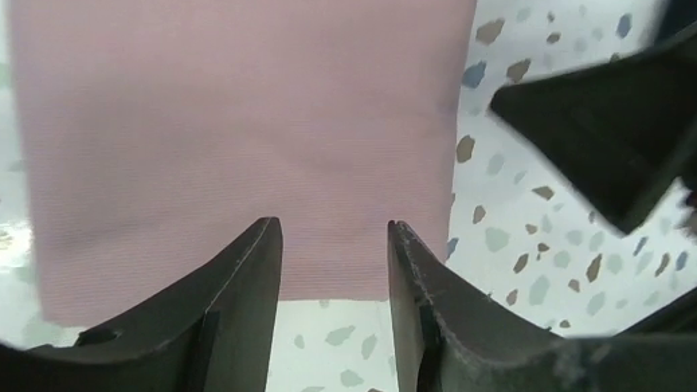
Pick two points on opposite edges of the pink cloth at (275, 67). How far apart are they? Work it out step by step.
Actual span ≈ 21.2 cm
Edge pixels: (15, 73), (464, 63)
Span in pixels = √((464 - 15)² + (73 - 63)²) = 449 px
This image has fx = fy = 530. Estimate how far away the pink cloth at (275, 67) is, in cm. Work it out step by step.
Distance from the camera = focal length · actual span / span in pixels = 530 · 21.2 / 449 = 25.0 cm
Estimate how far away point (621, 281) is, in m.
0.377
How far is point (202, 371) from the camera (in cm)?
7.1
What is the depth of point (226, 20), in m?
0.234
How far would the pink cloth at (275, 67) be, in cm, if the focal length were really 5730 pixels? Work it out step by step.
Distance from the camera = focal length · actual span / span in pixels = 5730 · 21.2 / 449 = 270.5 cm
